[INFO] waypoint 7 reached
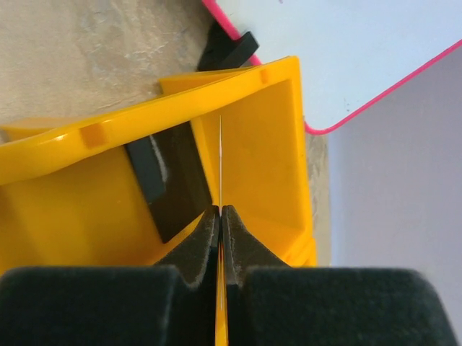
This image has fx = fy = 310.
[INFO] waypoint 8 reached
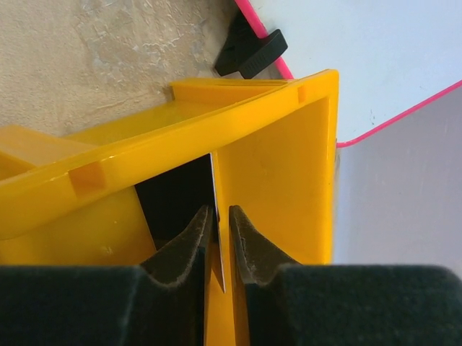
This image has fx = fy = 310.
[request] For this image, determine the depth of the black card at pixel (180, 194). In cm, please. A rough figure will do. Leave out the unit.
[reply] 18
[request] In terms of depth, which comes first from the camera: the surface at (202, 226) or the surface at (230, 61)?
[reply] surface at (202, 226)
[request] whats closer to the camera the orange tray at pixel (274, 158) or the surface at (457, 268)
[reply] orange tray at pixel (274, 158)
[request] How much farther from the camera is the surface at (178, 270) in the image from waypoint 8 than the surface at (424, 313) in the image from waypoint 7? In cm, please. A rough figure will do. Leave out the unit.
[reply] 4
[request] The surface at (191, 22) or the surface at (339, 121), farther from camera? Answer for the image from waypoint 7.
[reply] surface at (339, 121)
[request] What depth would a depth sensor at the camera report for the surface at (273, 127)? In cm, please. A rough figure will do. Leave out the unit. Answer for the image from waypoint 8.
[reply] 16
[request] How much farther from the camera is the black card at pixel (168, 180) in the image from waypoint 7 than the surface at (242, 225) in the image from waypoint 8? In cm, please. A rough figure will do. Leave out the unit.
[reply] 10
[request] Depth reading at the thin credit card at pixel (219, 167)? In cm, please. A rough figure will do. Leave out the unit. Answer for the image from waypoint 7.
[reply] 22
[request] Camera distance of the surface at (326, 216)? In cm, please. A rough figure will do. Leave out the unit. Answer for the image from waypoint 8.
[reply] 17
